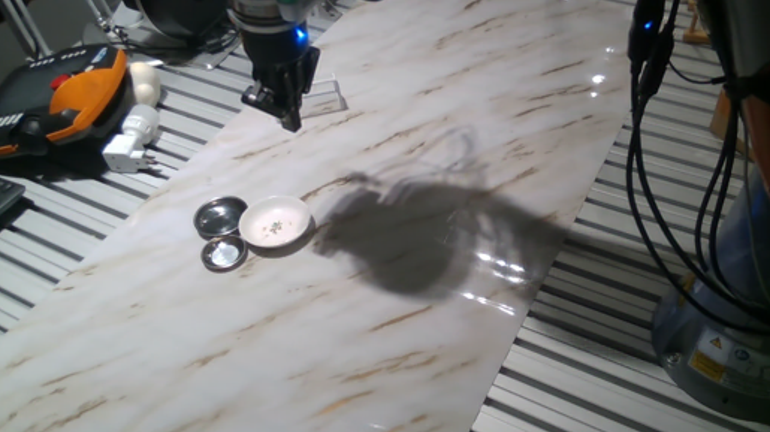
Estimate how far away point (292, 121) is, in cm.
87.4
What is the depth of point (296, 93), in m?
0.855
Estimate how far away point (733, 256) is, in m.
0.685
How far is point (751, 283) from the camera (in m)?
0.671
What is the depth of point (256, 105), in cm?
79.2
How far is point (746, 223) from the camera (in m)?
0.683
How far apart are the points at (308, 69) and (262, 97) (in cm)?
8.5
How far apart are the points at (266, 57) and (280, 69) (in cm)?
3.8
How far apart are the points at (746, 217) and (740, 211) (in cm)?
0.9
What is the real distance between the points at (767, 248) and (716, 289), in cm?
6.6
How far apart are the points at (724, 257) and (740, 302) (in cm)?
4.7
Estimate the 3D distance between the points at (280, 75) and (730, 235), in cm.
52.6
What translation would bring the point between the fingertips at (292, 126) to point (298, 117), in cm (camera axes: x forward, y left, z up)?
-1.4, -1.1, 0.9
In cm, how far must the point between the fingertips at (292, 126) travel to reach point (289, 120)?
2.5
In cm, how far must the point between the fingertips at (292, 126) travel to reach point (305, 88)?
5.7
